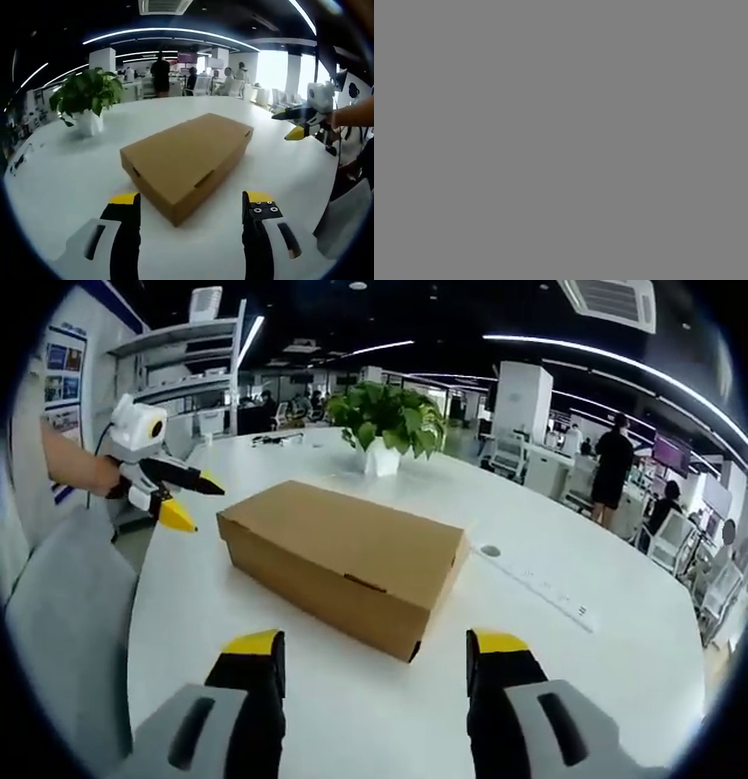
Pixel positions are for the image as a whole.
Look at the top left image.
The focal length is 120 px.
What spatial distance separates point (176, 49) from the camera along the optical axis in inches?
206.31

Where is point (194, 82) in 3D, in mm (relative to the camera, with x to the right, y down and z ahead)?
(61, -1279, 2562)

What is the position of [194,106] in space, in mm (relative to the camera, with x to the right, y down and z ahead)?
(14, -222, 807)

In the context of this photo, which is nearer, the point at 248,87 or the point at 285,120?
the point at 285,120

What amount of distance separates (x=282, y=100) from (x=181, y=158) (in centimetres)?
353.7

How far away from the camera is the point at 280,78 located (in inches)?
140.12

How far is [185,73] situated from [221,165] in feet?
10.94

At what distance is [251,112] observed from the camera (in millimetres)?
756

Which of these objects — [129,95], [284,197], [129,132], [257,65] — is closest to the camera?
[284,197]

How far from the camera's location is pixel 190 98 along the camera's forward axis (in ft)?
3.30

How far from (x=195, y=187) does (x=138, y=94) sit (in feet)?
10.63

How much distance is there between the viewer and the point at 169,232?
0.529 feet

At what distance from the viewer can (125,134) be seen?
1.455ft

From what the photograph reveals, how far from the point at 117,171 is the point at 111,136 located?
22.5 centimetres

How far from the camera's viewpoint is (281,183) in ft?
0.81

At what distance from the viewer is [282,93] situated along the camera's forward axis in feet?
8.43

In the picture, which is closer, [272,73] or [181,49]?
[272,73]
